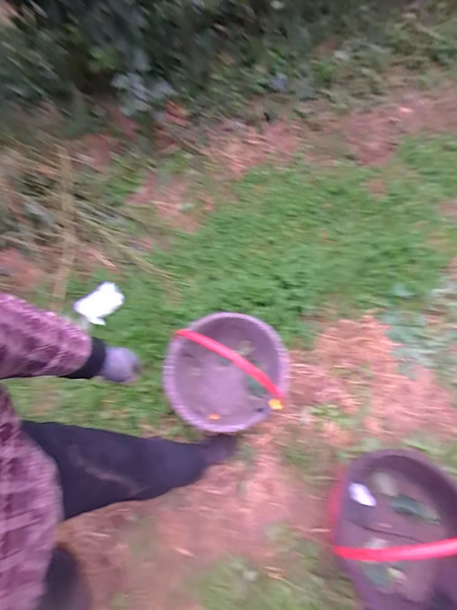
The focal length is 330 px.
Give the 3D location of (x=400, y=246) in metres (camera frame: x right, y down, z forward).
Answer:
(0.722, -0.246, 1.375)

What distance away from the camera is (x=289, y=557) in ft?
3.21

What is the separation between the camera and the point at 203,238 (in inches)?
60.65

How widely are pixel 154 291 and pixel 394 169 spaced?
135.2 centimetres

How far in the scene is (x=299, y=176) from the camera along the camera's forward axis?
65.06 inches

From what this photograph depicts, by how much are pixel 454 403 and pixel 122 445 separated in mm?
1151

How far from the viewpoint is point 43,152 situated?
74.93 inches

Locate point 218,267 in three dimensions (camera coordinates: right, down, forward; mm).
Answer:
(-42, -168, 1457)

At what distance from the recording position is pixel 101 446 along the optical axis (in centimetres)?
57.9

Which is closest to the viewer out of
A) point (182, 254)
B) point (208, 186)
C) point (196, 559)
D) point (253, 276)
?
point (196, 559)

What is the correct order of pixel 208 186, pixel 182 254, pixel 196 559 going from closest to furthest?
pixel 196 559, pixel 182 254, pixel 208 186

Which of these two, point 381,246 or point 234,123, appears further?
point 234,123

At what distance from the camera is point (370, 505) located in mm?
1014

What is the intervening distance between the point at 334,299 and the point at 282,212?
509 mm

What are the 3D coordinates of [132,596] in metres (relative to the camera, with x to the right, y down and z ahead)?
(-0.284, 0.861, 0.969)

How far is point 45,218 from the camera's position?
1.63 metres

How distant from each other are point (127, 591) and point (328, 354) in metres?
0.99

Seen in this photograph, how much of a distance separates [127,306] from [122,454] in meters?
0.85

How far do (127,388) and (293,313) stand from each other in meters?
0.69

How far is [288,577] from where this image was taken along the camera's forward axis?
0.96 meters

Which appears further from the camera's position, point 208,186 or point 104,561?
point 208,186

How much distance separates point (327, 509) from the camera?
3.323ft
